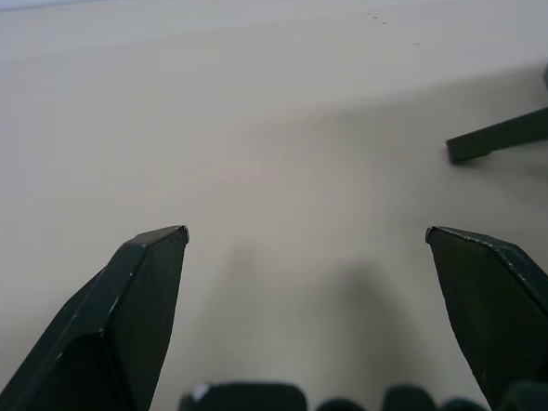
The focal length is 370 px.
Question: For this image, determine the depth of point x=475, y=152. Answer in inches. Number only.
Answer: 5.9

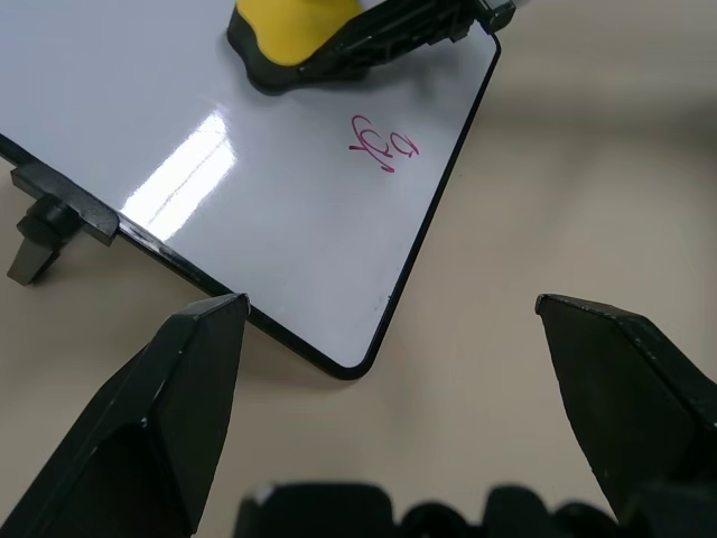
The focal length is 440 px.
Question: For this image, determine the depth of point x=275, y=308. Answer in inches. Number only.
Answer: 6.4

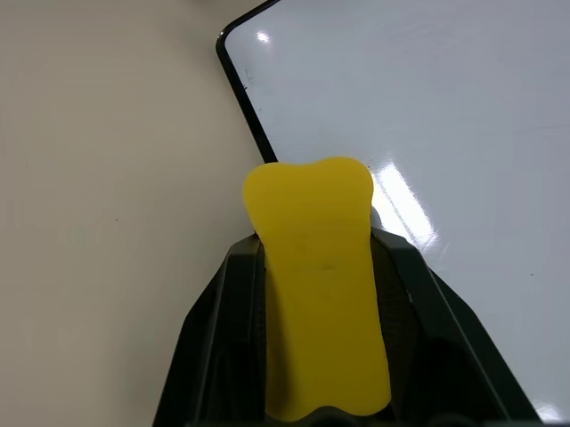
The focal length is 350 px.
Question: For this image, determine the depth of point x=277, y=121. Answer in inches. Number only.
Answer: 4.9

